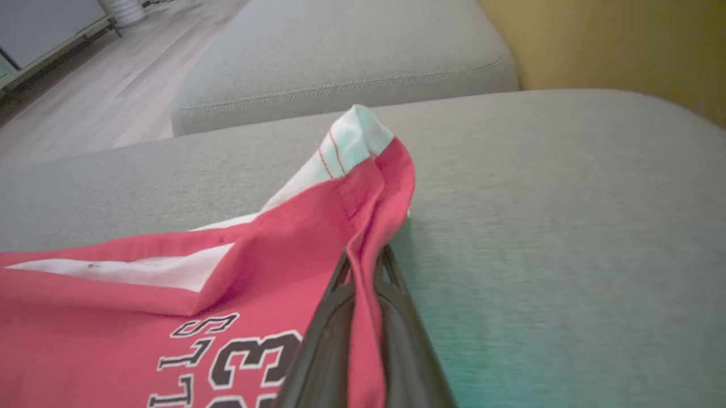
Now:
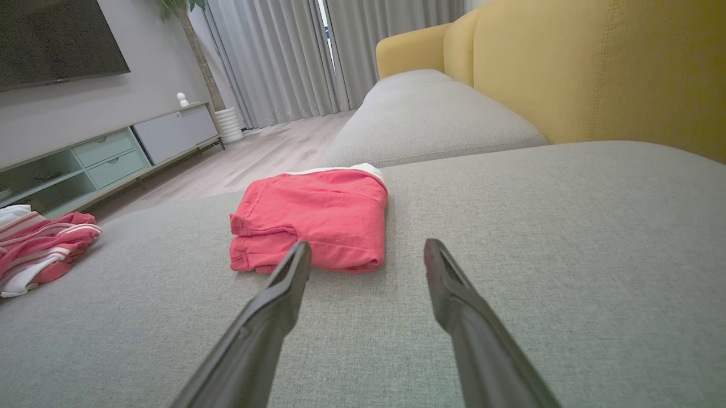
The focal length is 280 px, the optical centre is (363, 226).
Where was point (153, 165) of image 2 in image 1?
[19, 70]
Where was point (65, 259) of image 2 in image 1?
out of view
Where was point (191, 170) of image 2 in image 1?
[78, 70]
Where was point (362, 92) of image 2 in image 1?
out of view
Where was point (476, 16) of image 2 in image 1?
out of view
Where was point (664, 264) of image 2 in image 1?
out of view
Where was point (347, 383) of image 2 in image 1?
out of view
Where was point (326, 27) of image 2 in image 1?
out of view
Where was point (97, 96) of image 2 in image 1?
out of view
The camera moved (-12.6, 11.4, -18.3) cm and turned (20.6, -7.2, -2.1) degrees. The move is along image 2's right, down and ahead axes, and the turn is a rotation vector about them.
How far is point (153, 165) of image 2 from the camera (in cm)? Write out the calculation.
Match in image 1: (19, 70)
Lens distortion: too large to triangulate
Estimated depth ≈ 212.0 cm
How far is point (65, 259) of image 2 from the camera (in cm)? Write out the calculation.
Match in image 1: out of view, so can't triangulate
Estimated depth ≈ 37.5 cm
